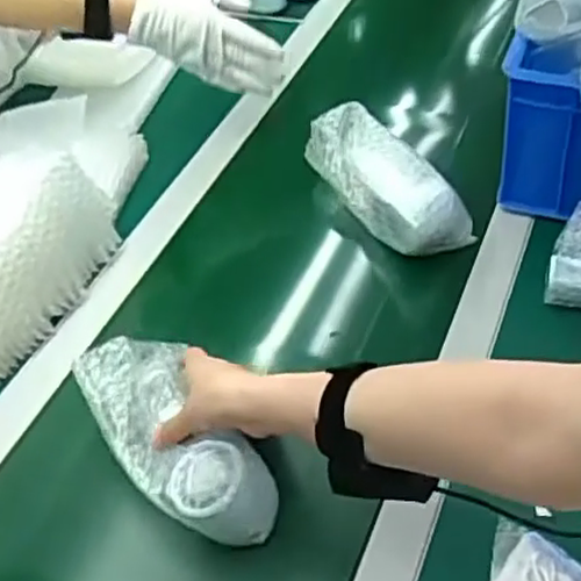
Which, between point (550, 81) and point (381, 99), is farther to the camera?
point (381, 99)

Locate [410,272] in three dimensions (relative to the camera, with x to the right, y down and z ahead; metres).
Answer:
(0.119, -0.018, 0.789)

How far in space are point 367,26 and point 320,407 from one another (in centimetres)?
99.8

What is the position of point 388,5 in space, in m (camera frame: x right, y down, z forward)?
(0.165, -0.479, 1.339)

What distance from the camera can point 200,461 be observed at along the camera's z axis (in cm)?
57.7

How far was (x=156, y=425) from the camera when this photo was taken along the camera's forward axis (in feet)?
2.065

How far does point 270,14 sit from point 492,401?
86.8 cm

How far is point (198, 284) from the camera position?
106.9cm

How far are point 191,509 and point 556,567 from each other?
255mm

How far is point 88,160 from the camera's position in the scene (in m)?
0.855

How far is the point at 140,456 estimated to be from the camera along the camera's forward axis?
0.609 m

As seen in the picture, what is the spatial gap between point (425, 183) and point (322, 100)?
2.200ft

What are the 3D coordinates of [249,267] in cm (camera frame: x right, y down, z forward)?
(-5.4, -3.0, 108.4)

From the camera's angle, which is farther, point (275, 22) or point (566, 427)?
point (275, 22)

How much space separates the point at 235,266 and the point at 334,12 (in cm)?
39.7

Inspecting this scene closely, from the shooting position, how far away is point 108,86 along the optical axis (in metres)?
1.035

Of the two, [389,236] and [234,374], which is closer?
[234,374]

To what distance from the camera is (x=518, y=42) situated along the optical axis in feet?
2.304

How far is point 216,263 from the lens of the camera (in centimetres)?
106.3

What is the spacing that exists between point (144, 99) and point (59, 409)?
0.463m

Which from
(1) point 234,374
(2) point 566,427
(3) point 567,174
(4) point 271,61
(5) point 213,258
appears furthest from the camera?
(5) point 213,258

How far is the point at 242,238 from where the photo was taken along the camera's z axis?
107.5 cm

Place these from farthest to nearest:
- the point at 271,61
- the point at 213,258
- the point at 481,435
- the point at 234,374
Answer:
1. the point at 213,258
2. the point at 271,61
3. the point at 234,374
4. the point at 481,435
